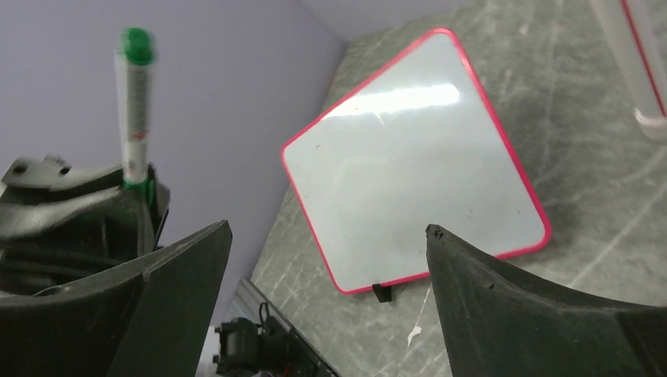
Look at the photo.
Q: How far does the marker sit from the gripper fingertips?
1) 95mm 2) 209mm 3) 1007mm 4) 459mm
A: 1
